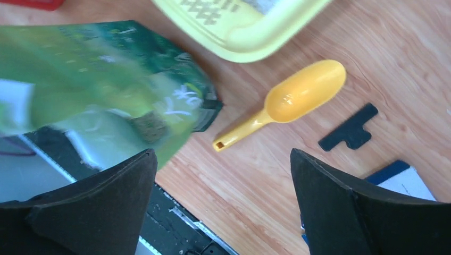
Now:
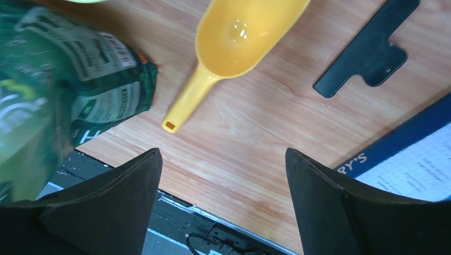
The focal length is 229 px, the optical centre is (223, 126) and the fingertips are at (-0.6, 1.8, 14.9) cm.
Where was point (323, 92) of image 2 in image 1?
[323, 147]
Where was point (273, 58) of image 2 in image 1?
[298, 120]
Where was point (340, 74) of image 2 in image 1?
[335, 138]
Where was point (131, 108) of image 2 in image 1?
[201, 125]
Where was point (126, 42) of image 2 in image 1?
[214, 84]
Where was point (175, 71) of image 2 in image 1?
[234, 111]
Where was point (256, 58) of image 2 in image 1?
[296, 116]
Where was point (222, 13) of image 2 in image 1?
[285, 87]
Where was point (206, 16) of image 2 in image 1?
[278, 85]
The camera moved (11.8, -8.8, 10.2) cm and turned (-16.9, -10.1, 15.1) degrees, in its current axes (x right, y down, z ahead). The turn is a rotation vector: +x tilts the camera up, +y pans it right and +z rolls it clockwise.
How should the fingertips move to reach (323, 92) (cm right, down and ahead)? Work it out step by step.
In image 1: (323, 147)
Lens distortion: small
Corrected for the turn = (323, 147) rotated by (16.9, 10.1, -15.1) degrees = (373, 41)
Parallax in y = 41 - 92 = -51 px
Pixels from centre = 41 - 126 = -85 px
Depth = (focal length · move down - pixels from centre · move ahead) / parallax = (229 · (-8.8) - (-85) · 10.2) / (-51) = (-2015.2 - (-867)) / (-51) = -1148.2 / (-51) = 22.5 cm
Right of the camera = (x - centre x) · depth / focal length = (323 - 223) · 22.5 / 229 = 9.8 cm
Down from the camera = (y - centre y) · depth / focal length = (92 - 126) · 22.5 / 229 = -3.3 cm
Offset = (right, down, depth) - fingertips = (9.8, -3.3, 22.5) - (-0.6, 1.8, 14.9) = (10.4, -5.1, 7.6) cm
Would the fingertips close on that exact spot? no
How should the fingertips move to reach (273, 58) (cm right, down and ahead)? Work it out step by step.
In image 1: (298, 120)
Lens distortion: small
Corrected for the turn = (298, 120) rotated by (16.9, 10.1, -15.1) degrees = (338, 18)
Parallax in x = 338 - 273 = 65 px
Pixels from centre = 338 - 223 = 115 px
Depth = (focal length · move right - pixels from centre · move ahead) / parallax = (229 · 11.8 - 115 · 10.2) / 65 = (2702.2 - 1173) / 65 = 1529.2 / 65 = 23.5 cm
Right of the camera = (x - centre x) · depth / focal length = (273 - 223) · 23.5 / 229 = 5.1 cm
Down from the camera = (y - centre y) · depth / focal length = (58 - 126) · 23.5 / 229 = -7.0 cm
Offset = (right, down, depth) - fingertips = (5.1, -7.0, 23.5) - (-0.6, 1.8, 14.9) = (5.7, -8.8, 8.6) cm
Would the fingertips close on that exact spot? no
